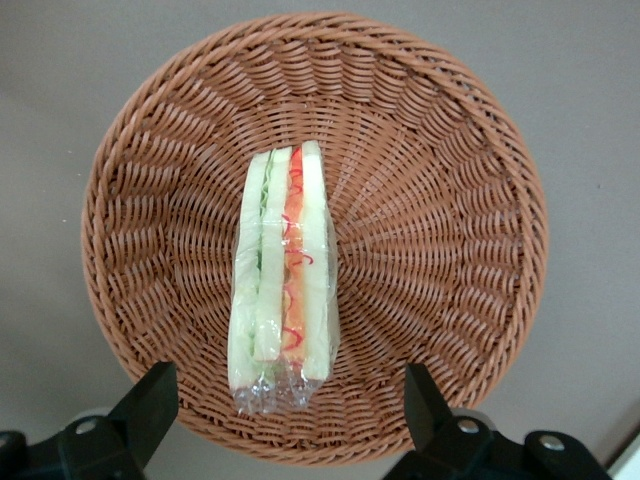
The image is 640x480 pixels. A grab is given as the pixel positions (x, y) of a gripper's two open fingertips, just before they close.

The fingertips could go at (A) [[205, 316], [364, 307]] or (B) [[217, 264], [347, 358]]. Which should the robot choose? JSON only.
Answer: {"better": "A", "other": "slips"}

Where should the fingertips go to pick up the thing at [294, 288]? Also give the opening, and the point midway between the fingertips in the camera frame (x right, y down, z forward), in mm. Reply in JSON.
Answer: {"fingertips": [[212, 308], [353, 288]], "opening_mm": 76, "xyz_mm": [-22, 28, 204]}

